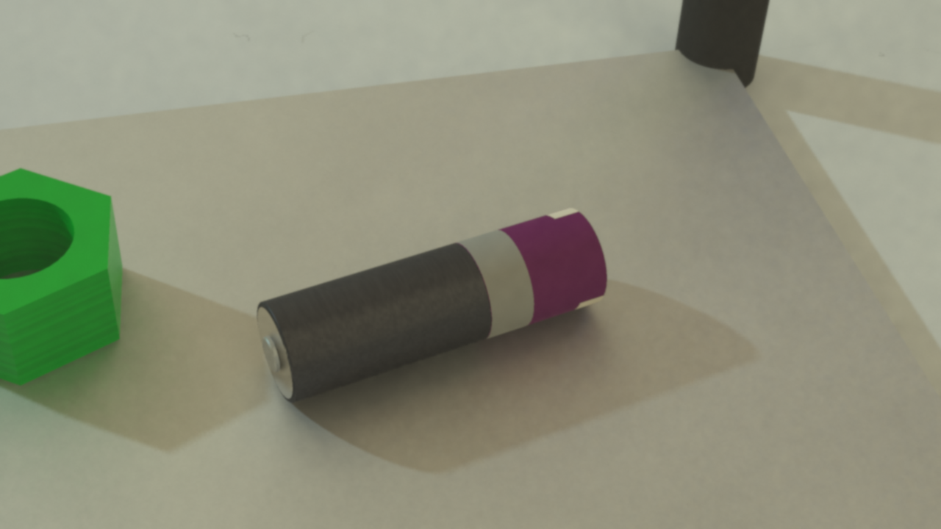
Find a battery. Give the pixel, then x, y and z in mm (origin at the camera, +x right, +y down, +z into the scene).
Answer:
[430,303], at (-8, 8, 302)

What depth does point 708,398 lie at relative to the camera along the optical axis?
0.311m

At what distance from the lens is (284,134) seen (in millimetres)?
369

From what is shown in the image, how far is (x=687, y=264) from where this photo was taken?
1.117ft

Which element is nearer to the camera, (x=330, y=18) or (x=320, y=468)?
(x=320, y=468)

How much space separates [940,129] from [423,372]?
6.42 inches

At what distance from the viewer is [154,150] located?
0.363m

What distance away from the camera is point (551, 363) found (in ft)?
1.039

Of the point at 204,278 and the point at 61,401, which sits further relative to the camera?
the point at 204,278

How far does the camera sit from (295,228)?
0.344 meters

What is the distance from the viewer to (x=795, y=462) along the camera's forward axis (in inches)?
11.80

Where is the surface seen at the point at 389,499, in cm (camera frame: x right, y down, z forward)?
(-1.5, 4.5, 28.9)

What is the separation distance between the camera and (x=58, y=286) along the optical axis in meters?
0.299

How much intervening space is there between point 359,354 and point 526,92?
0.369 ft

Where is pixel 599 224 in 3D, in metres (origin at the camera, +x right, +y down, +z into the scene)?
(0.029, -0.009, 0.349)

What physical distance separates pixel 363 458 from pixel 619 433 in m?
0.051

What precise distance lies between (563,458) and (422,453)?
2.8cm

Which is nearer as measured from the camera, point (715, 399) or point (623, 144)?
point (715, 399)
